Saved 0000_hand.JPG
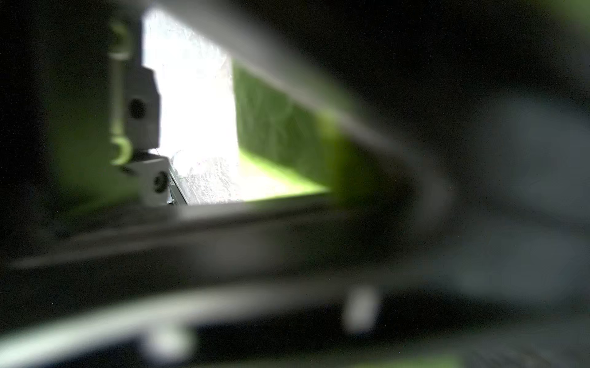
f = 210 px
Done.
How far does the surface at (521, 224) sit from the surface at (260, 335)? Best guess: 41mm.
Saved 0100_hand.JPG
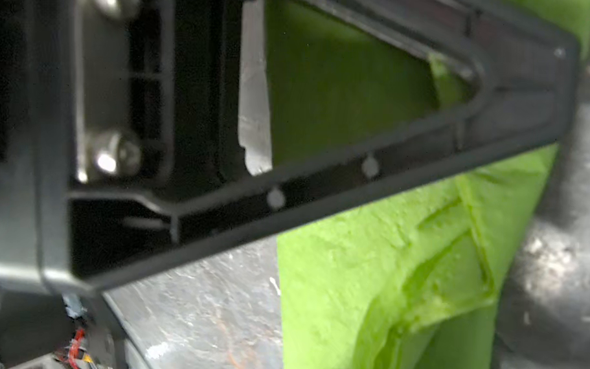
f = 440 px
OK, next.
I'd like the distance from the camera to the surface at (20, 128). Its depth is about 65mm.
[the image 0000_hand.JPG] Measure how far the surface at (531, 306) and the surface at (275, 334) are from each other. Around 38mm.
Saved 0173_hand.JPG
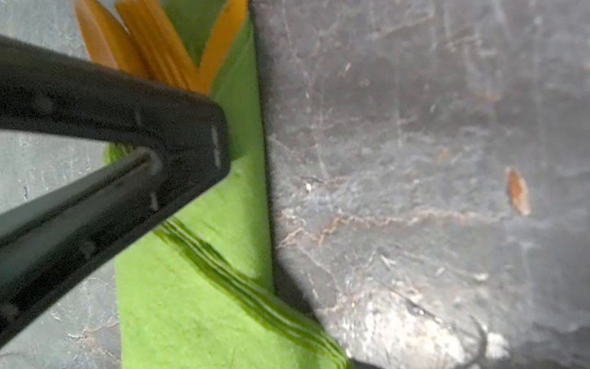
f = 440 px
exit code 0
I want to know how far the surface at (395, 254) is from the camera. Its depth is about 84mm.
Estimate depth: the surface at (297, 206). Estimated at 102mm.
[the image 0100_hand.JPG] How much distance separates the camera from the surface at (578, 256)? That's 73mm.
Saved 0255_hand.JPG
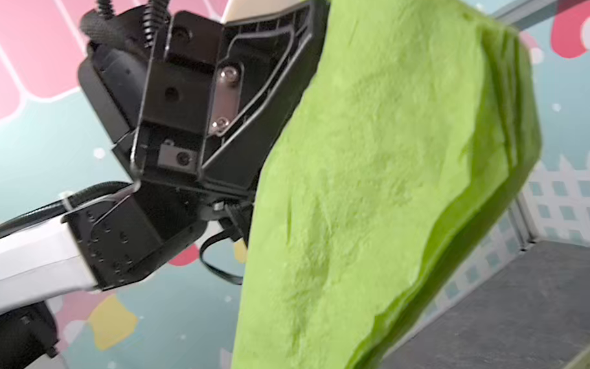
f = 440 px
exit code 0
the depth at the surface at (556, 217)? 828mm.
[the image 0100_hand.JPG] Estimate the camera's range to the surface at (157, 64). The surface at (157, 64) sits about 71mm away.
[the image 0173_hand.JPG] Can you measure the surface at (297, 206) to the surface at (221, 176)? My estimate is 19mm.
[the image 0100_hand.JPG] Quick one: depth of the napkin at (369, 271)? 107mm, roughly.
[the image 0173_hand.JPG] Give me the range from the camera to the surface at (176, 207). It's about 93mm away.
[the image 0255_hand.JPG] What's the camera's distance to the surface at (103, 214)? About 292mm.
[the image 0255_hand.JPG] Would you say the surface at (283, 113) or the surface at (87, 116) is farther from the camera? The surface at (87, 116) is further.
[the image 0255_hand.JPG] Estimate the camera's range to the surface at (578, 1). 618mm or so.
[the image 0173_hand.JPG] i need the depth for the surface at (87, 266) Estimated at 87mm.
